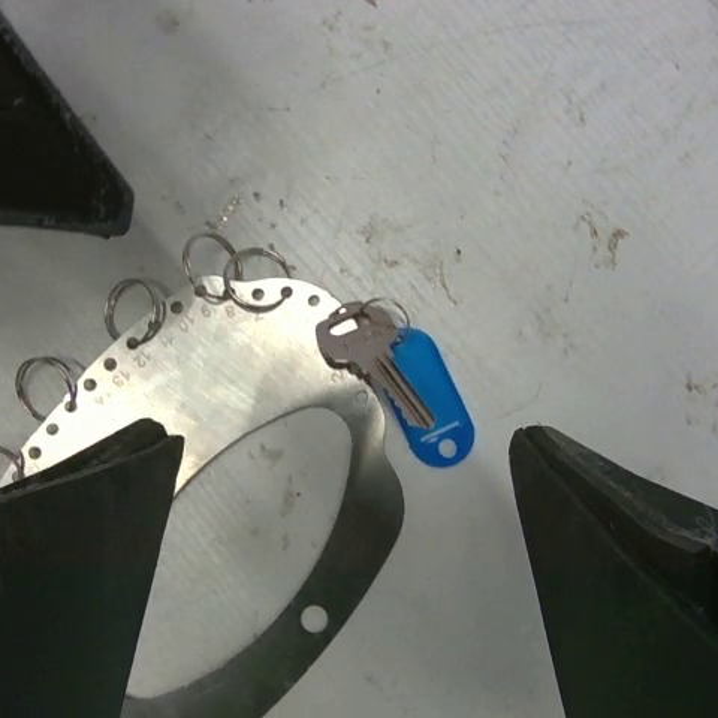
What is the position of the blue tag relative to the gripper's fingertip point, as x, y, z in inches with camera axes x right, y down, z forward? (1.2, 0.4, 2.6)
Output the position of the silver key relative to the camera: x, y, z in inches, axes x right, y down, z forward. (0.0, -0.1, 8.7)
